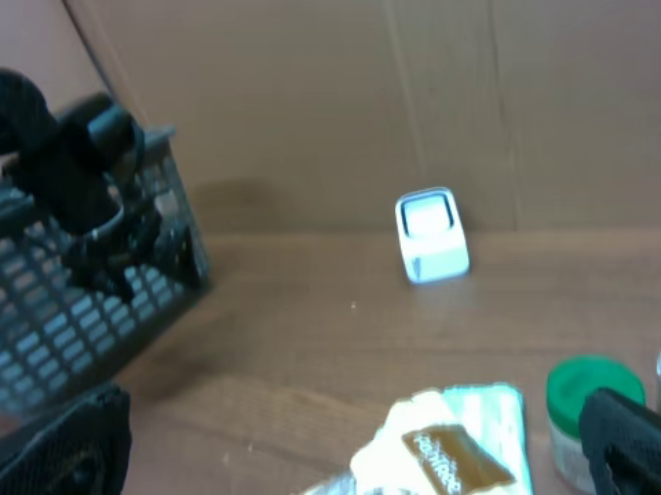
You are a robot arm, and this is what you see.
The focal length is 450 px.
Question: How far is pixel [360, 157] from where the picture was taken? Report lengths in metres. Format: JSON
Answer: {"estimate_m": 0.769}

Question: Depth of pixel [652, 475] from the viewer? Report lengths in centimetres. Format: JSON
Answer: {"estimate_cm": 6.9}

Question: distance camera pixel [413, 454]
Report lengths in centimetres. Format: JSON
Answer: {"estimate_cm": 33.8}

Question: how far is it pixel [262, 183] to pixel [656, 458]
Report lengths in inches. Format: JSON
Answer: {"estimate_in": 35.4}

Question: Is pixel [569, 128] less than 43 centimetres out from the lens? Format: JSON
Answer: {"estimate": false}

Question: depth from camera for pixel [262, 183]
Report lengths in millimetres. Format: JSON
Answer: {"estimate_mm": 931}

